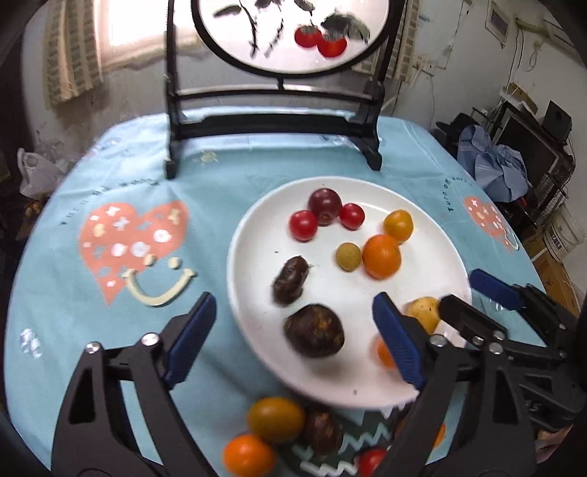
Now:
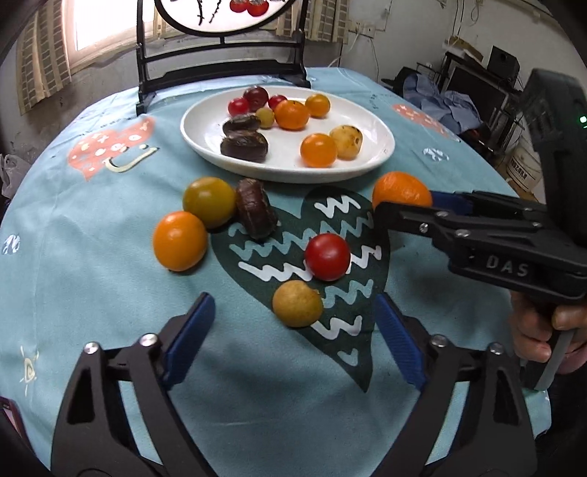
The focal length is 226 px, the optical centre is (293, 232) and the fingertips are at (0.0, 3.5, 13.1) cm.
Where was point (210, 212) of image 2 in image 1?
[276, 430]
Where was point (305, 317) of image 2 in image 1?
out of view
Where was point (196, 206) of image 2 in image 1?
[264, 432]
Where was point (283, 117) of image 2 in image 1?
[369, 259]
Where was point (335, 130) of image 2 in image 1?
[423, 303]
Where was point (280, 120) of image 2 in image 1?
[366, 262]
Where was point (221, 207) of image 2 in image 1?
[288, 425]
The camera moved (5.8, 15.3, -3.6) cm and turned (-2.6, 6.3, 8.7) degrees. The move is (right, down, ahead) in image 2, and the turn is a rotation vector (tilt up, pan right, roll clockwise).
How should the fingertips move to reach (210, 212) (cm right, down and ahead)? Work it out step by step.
In image 1: (276, 430)
Lens distortion: too large to triangulate
Depth by eye: about 14.9 cm
Right of the camera: about -5.8 cm
Down from the camera: about -1.4 cm
From the fingertips = (right, down, depth) - fingertips = (-5.8, -1.4, 14.9) - (0.0, 3.5, 13.1) = (-5.8, -4.9, 1.8) cm
If I closed now, would that point be between the fingertips? no
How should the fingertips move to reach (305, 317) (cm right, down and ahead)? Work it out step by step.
In image 1: out of view, so can't triangulate
Depth by eye: about 11.5 cm
Right of the camera: about 0.6 cm
Down from the camera: about 4.5 cm
From the fingertips = (right, down, depth) - fingertips = (0.6, 4.5, 11.5) - (0.0, 3.5, 13.1) = (0.6, 1.0, -1.6) cm
If I closed now, would that point be between the fingertips? yes
